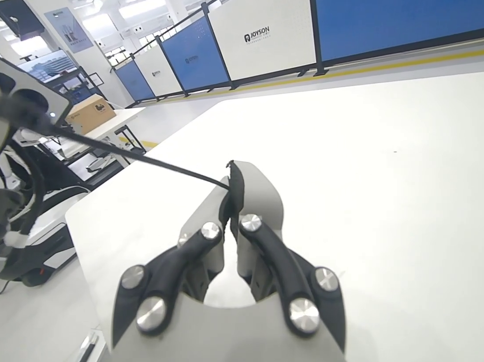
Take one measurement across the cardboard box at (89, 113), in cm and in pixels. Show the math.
Real size ≈ 28.6 cm
Edges: (71, 124), (107, 103)
Apparent size = √((107 - 71)² + (124 - 103)²) = 42 px
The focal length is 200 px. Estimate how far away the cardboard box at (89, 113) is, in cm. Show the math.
Distance = focal length × real size / apparent size = 200 × 28.6 / 42 = 136.2 cm
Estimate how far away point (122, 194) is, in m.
0.44
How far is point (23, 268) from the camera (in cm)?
126.4
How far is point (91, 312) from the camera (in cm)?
106.6
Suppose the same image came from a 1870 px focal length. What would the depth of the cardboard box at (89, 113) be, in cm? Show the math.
Distance = focal length × real size / apparent size = 1870 × 28.6 / 42 = 1273.4 cm
